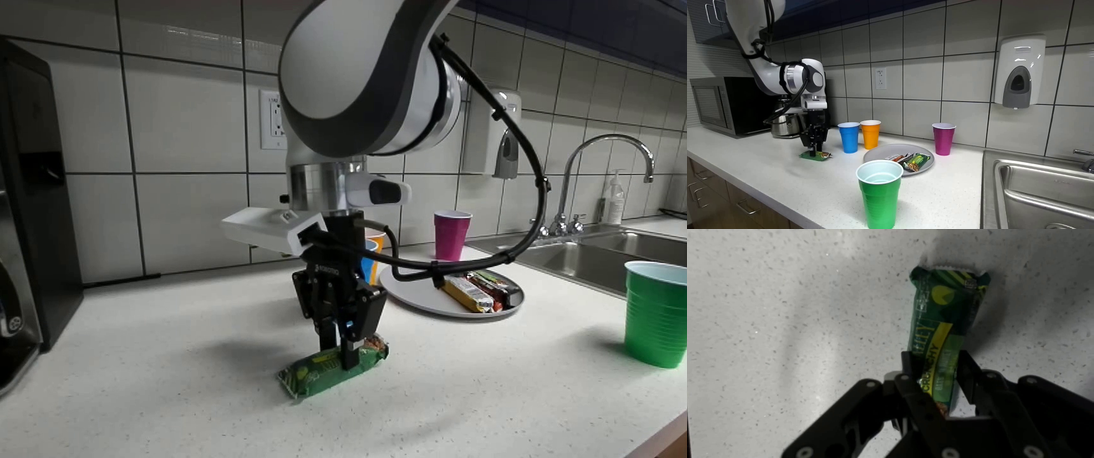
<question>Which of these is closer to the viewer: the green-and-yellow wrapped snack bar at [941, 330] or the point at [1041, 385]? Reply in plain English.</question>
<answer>The point at [1041, 385] is closer to the camera.</answer>
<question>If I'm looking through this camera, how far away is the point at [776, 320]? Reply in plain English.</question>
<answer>Approximately 0.184 metres.</answer>
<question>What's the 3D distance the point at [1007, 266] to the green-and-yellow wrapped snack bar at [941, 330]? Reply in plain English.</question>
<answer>My estimate is 0.062 metres.</answer>
